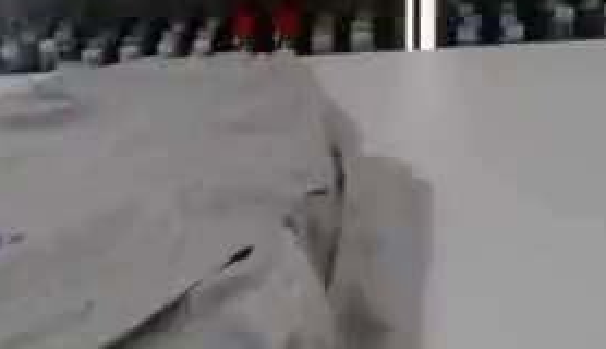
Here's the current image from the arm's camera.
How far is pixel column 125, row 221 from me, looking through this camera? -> 352 mm
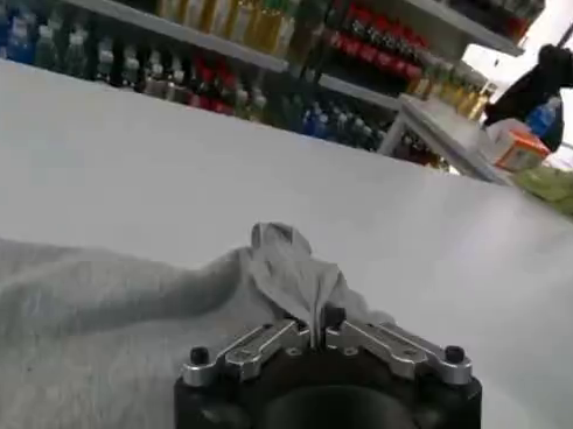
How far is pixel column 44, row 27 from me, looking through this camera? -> 1073 mm
